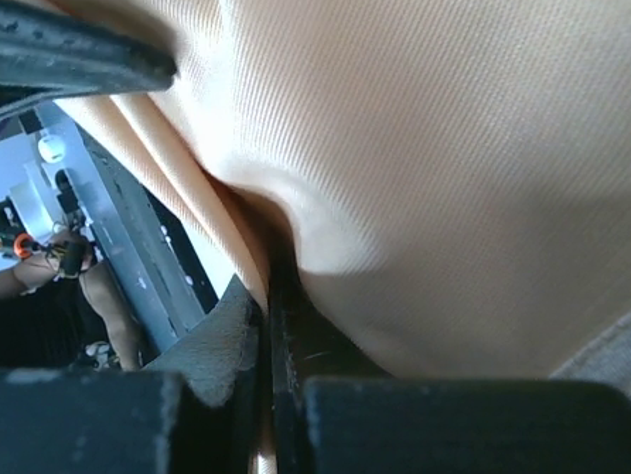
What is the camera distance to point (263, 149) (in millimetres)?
99

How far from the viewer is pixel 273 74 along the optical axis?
0.294 ft

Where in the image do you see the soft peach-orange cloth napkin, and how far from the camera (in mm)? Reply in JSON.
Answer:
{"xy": [452, 75], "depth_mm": 76}

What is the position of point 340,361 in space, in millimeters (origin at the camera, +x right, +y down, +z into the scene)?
(3, 18, 82)

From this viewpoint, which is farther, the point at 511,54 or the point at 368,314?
the point at 368,314

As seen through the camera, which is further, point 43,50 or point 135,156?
point 135,156

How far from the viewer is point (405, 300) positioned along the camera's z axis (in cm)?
9.9

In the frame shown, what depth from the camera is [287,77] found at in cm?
8.9

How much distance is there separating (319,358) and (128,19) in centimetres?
7.6

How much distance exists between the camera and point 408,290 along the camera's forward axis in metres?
0.097

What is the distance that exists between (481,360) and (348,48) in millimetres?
56

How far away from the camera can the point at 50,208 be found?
95.2 cm

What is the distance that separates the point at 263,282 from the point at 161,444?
0.088m

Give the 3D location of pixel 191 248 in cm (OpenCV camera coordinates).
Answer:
(-6.3, 0.6, 27.8)

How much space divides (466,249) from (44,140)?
29.91 inches

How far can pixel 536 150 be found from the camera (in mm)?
74

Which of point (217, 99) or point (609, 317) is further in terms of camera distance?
point (217, 99)

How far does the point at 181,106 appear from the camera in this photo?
11.2cm
